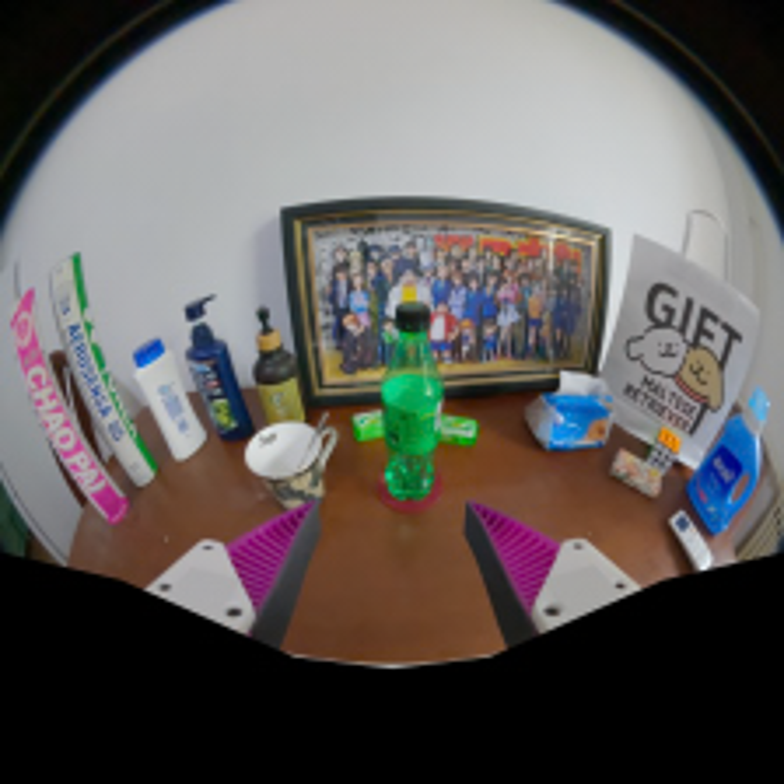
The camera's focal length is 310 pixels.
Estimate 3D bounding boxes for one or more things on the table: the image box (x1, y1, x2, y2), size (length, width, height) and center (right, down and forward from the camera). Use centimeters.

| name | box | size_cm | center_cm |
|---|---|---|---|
| white patterned mug | [245, 420, 340, 511] | [16.4, 10.0, 9.5] | [-10.8, 8.4, 39.5] |

